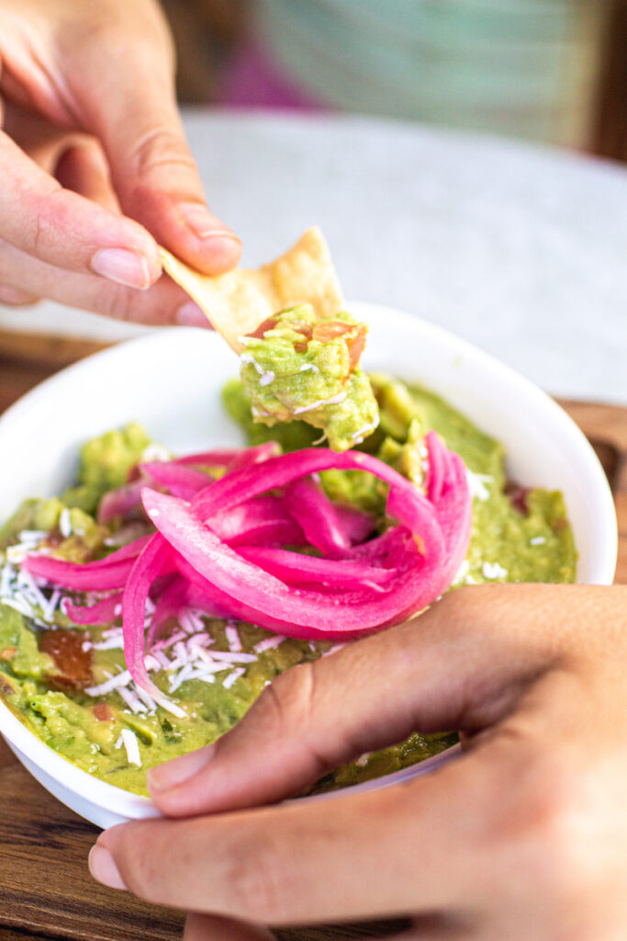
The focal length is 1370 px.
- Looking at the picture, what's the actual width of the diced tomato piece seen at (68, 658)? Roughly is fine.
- About 11 mm, judging by the image.
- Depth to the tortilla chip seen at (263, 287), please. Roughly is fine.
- 326 mm.
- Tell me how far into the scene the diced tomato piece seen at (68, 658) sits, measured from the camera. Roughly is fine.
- Approximately 310 mm.
